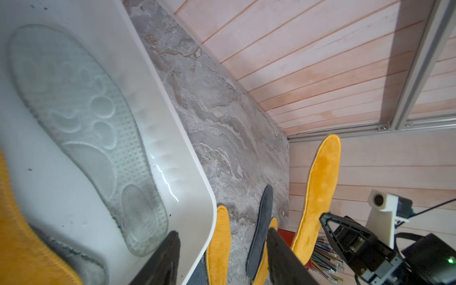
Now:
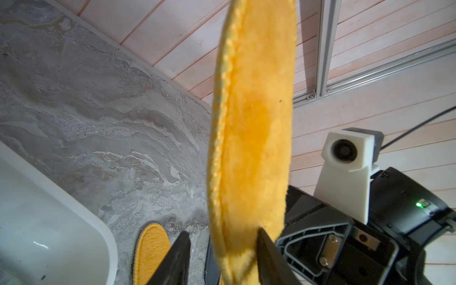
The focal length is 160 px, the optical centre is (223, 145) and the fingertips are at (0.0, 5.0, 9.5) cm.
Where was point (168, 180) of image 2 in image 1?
[235, 175]
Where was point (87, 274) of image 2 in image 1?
[197, 221]
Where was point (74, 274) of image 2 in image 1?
[188, 219]
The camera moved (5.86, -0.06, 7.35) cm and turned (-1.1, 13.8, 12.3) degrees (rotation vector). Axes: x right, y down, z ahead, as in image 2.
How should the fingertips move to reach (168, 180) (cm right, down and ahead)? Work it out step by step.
Same point in image 1: (235, 175)
Lens distortion: small
With the camera's turn undone = (235, 175) rotated by (1.1, -13.8, -12.3) degrees = (202, 173)
Shift in x = 202 − 168 = 34 px
Pixels from centre = 202 − 223 = -21 px
Depth = (focal length × move right − pixels from centre × move ahead) ÷ shift = (160 × 5.86 − (-21) × 7.35) ÷ 34 = (937.6 − (-154.35)) ÷ 34 = 1091.95 ÷ 34 = 32.1 cm
Right of the camera ≈ -11.0 cm
Down from the camera ≈ 6.5 cm
Offset = (right, down, depth) − fingertips = (-11.0, 6.5, 32.1) − (0.0, 5.0, 9.5) = (-11.0, 1.5, 22.6) cm
Between the fingers? no
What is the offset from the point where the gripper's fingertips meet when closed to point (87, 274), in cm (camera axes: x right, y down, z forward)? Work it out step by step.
Same point in image 1: (197, 221)
Lens distortion: small
With the camera's turn undone = (197, 221) rotated by (1.1, -13.8, -12.3) degrees = (174, 230)
Shift in x = 174 − 87 = 87 px
Pixels from centre = 174 − 223 = -49 px
Depth = (focal length × move right − pixels from centre × move ahead) ÷ shift = (160 × 5.86 − (-49) × 7.35) ÷ 87 = (937.6 − (-360.15)) ÷ 87 = 1297.75 ÷ 87 = 14.9 cm
Right of the camera ≈ -12.8 cm
Down from the camera ≈ 11.3 cm
Offset = (right, down, depth) − fingertips = (-12.8, 11.3, 14.9) − (0.0, 5.0, 9.5) = (-12.8, 6.3, 5.4) cm
Between the fingers? no
